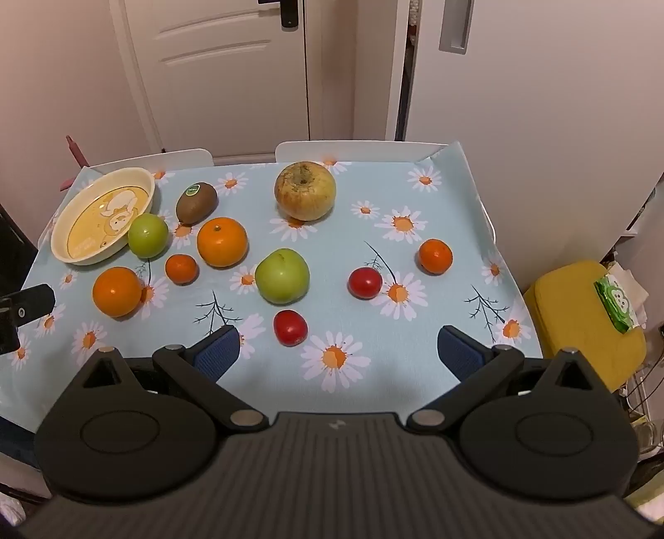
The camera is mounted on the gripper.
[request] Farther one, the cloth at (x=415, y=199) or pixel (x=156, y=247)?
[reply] the cloth at (x=415, y=199)
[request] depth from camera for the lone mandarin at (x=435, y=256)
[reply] 314 mm
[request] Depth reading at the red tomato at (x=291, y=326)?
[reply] 268 mm
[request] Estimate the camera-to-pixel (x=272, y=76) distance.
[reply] 1106 mm
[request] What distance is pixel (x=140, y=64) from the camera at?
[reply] 962 mm
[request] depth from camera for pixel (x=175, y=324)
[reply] 288 mm
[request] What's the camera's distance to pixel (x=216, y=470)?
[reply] 40 mm
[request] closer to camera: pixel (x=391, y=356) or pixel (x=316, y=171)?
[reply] pixel (x=391, y=356)
